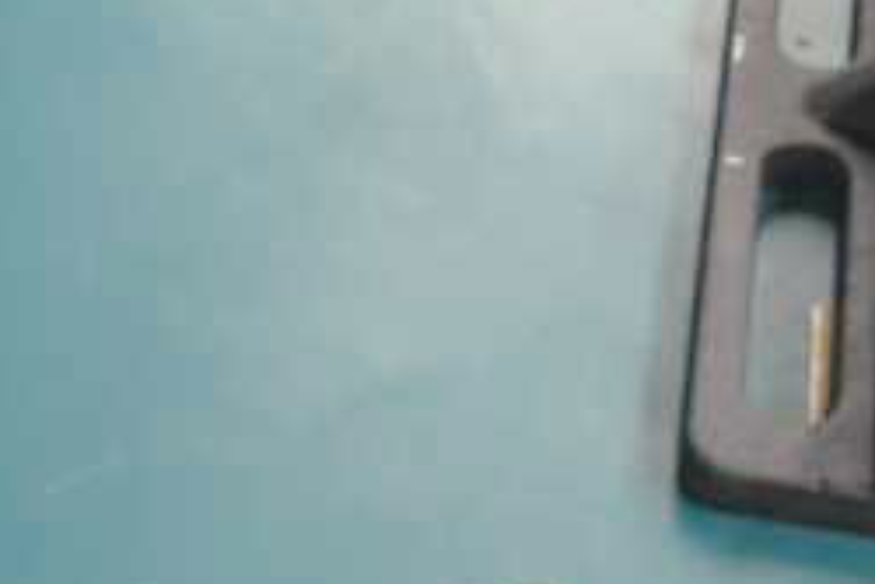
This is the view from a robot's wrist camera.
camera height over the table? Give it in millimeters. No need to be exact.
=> 278 mm
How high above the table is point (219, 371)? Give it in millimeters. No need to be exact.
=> 0 mm
